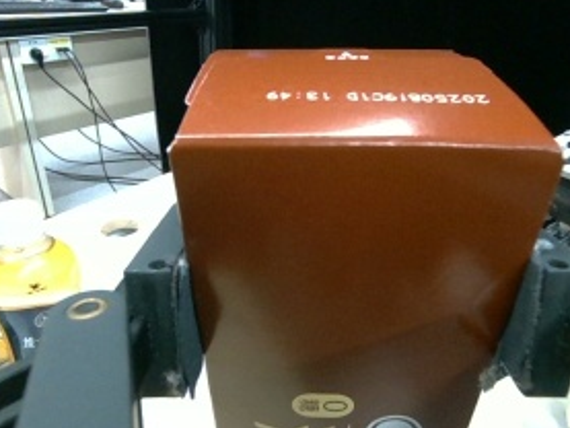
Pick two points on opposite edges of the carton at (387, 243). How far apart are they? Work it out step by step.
Physical size ≈ 5.6 cm
Edges: (186, 243), (531, 243)
Apparent size = 531 − 186 = 345 px
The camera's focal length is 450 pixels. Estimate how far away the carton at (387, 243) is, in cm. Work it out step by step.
Depth = focal length × physical size / apparent size = 450 × 5.6 / 345 = 7.3 cm
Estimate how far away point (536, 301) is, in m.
0.07
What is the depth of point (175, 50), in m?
1.43
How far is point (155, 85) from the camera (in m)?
1.45
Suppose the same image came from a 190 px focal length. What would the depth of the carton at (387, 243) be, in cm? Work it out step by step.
Depth = focal length × physical size / apparent size = 190 × 5.6 / 345 = 3.1 cm
